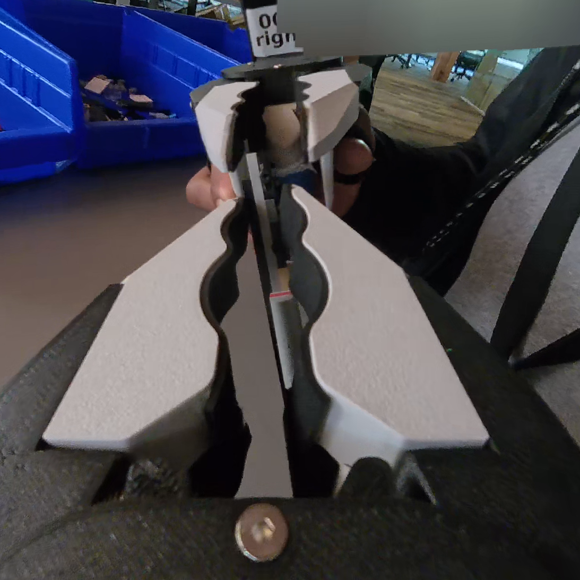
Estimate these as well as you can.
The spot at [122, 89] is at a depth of 56.7 cm.
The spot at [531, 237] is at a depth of 24.3 cm.
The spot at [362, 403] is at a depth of 7.2 cm.
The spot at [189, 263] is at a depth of 10.0 cm.
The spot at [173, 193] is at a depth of 40.6 cm.
